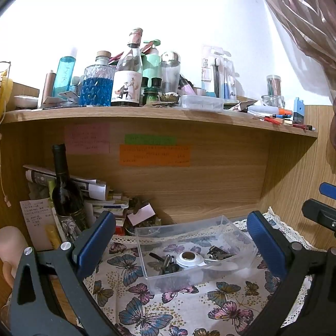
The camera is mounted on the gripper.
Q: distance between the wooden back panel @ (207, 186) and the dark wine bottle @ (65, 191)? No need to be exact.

They're about 42 centimetres apart.

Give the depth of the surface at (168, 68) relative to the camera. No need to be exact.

31 centimetres.

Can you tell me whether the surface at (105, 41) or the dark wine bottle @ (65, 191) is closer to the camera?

Closer: the dark wine bottle @ (65, 191)

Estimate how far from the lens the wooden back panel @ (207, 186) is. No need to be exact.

I'd estimate 51 centimetres.

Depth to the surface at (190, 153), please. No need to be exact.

Close to 48 centimetres.

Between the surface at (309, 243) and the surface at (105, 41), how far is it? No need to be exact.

Estimated: 88 centimetres.

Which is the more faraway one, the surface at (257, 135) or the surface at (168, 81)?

The more distant is the surface at (257, 135).

